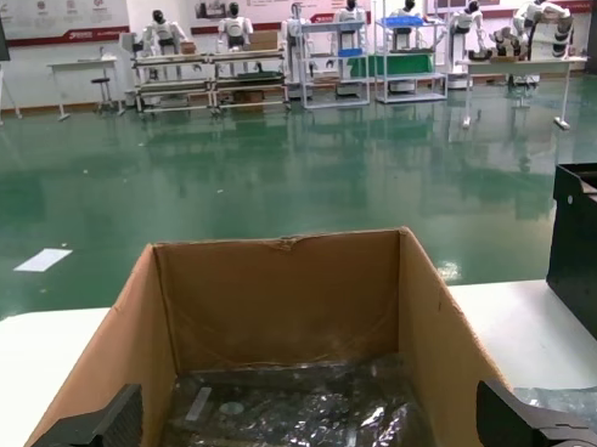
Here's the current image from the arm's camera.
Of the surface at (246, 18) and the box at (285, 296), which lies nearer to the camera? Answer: The box at (285, 296).
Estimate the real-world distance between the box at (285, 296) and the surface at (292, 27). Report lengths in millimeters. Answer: Approximately 6003 millimeters.
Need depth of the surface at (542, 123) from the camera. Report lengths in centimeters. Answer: Approximately 477.7 centimeters.
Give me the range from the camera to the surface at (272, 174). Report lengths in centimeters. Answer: Approximately 383.4 centimeters.
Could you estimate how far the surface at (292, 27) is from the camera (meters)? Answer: Approximately 5.897 meters.
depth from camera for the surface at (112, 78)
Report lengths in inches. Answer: Approximately 245.0 inches.
